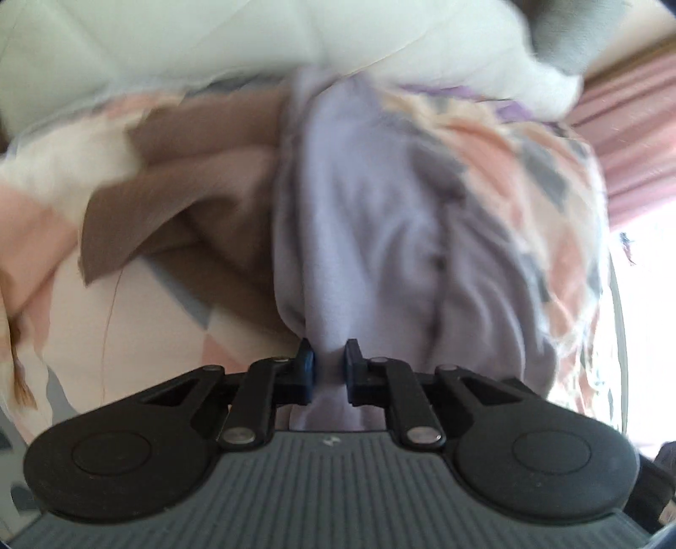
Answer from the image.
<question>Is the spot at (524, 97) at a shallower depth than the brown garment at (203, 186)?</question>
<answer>No.</answer>
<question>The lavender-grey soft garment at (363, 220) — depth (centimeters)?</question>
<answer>20.3 cm.</answer>
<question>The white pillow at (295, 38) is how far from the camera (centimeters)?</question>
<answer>26.0 cm.</answer>
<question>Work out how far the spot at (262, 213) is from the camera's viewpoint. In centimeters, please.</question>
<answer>16.8 cm.</answer>
